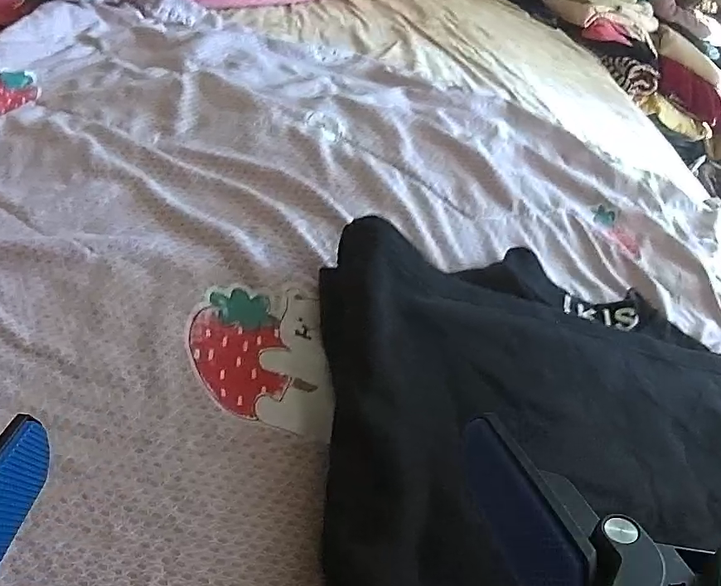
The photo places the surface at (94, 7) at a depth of four hundred fifty-six millimetres.
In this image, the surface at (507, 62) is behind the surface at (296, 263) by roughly five hundred seventy-two millimetres.
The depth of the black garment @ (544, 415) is two hundred forty-four millimetres.
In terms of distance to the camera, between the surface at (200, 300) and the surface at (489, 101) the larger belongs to the surface at (489, 101).
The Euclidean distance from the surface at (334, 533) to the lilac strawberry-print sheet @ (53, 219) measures two hundred twenty-six millimetres.
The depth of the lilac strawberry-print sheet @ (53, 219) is two hundred fifty-two millimetres.
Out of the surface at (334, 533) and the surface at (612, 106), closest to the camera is the surface at (334, 533).
